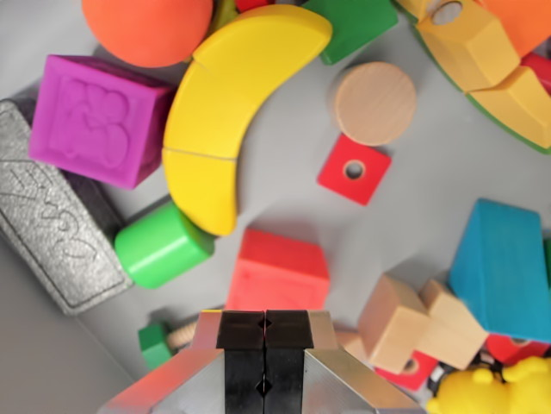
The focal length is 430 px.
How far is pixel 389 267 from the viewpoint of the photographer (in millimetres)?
297

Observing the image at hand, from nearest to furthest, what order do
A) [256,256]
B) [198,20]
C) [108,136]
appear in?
[198,20]
[108,136]
[256,256]

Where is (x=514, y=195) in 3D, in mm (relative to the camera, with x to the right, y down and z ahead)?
(149, -8, 282)

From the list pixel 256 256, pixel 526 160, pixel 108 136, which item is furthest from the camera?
pixel 526 160

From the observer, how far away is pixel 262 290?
0.791 ft

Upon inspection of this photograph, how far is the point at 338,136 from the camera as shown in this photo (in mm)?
269

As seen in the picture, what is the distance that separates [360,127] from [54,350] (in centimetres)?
21.7

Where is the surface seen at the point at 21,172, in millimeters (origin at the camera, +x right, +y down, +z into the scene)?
(-147, -20, 247)

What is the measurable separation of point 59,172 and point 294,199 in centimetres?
13.8

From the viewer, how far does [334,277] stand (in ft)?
0.981

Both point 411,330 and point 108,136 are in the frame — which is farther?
point 411,330

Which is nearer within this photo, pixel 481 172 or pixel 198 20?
pixel 198 20

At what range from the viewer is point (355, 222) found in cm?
28.7

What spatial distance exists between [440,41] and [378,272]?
0.149 meters

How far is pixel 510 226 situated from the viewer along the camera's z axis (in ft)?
0.903

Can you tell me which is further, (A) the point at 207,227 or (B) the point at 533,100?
(A) the point at 207,227

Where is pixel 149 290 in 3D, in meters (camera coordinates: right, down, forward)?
(-0.091, 0.056, 0.300)

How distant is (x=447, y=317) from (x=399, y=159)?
106mm

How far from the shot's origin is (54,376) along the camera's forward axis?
9.80 inches

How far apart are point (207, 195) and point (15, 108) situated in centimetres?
11.2

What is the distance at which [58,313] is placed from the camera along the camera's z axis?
0.273 metres

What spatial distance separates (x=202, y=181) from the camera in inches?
9.73

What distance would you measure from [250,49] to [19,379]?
207mm
